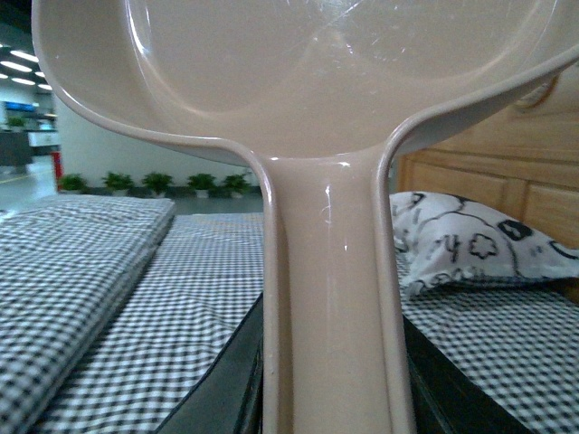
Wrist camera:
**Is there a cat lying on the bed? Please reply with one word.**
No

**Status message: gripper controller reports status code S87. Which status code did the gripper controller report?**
The gripper controller reported status code S87.

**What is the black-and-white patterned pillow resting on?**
The pillow is resting on the bed with the checkered cover.

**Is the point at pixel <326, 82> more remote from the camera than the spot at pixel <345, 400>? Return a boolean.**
true

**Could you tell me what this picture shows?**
A glossy beige object with a long handle is held up close to the camera by a dark gripper, with a checkered bed, a patterned pillow and a row of potted plants behind it.

